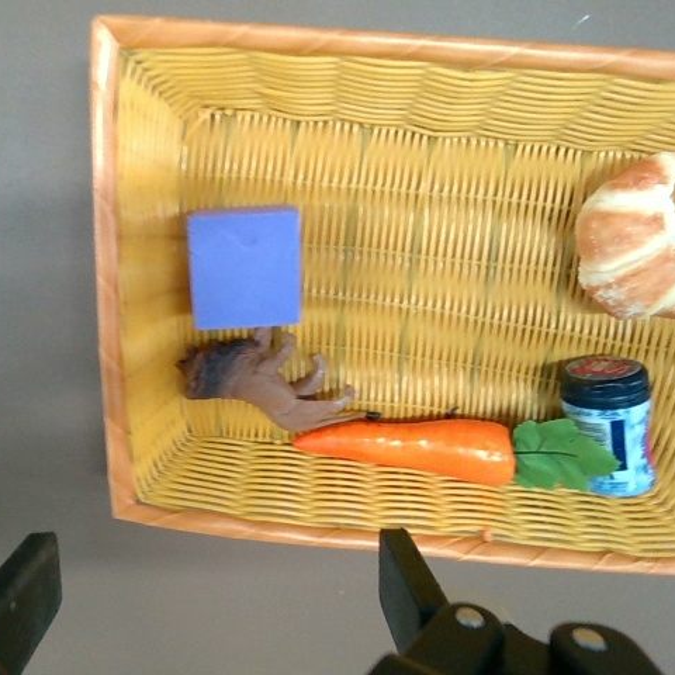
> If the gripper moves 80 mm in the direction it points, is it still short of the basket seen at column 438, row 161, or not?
yes
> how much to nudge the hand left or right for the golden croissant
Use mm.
223 mm right
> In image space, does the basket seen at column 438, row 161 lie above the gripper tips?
yes
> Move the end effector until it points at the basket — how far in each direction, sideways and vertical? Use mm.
123 mm right and 148 mm up
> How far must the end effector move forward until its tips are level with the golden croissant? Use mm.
142 mm
